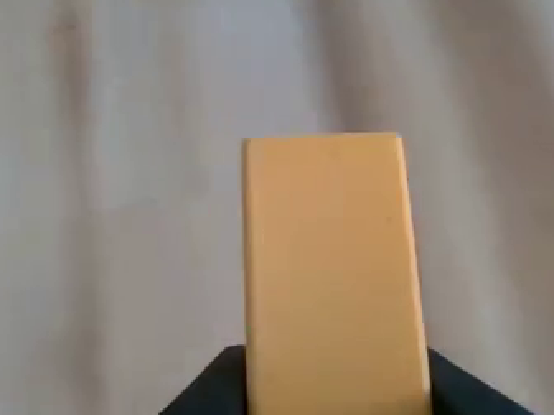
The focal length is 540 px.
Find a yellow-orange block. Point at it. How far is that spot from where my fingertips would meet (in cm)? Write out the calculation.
Where the fingertips would meet: at (324, 370), depth ≈ 10.9 cm
Yellow-orange block: at (335, 333), depth ≈ 8.4 cm
Forward = object depth − fingertip depth = 8.4 − 10.9 = -2.5 cm
Right of the fingertips ≈ -0.1 cm
Down from the fingertips ≈ -1.0 cm
Total distance = √(forward² + right² + down²) = √((-2.5)² + (-0.1)² + (-1.0)²) = 2.7 cm
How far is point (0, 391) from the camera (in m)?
0.18
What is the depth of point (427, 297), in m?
0.18
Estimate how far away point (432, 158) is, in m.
0.19
